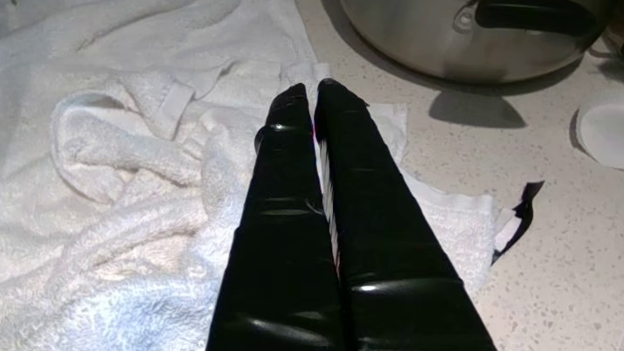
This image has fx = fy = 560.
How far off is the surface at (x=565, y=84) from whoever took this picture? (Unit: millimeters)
Estimated at 502 millimetres.
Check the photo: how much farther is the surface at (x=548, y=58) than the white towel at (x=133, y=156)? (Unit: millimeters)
I'd say 72 millimetres.
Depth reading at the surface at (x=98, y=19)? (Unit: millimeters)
The depth is 482 millimetres.
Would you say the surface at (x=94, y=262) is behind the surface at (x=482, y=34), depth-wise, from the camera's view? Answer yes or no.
no
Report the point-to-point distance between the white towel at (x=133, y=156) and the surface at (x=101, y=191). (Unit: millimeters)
roughly 31 millimetres
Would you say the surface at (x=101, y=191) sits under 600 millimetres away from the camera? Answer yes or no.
yes
